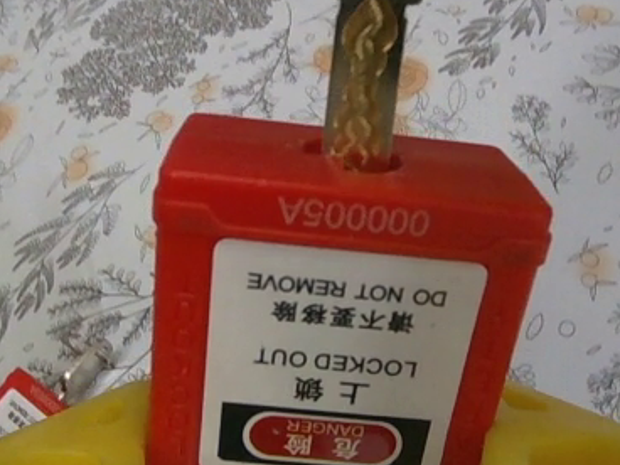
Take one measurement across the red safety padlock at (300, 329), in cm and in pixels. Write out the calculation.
Real size ≈ 3.6 cm
Edges: (156, 314), (511, 352)
Size in the image = sqrt((511 - 156)^2 + (352 - 314)^2) = 357 px
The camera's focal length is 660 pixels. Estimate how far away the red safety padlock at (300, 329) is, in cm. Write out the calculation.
Depth = focal length * real size / size in the image = 660 * 3.6 / 357 = 6.7 cm
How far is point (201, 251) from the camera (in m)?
0.062
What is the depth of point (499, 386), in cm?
6.8
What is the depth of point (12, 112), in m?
0.355
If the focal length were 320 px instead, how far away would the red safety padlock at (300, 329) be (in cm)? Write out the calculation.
Depth = focal length * real size / size in the image = 320 * 3.6 / 357 = 3.2 cm
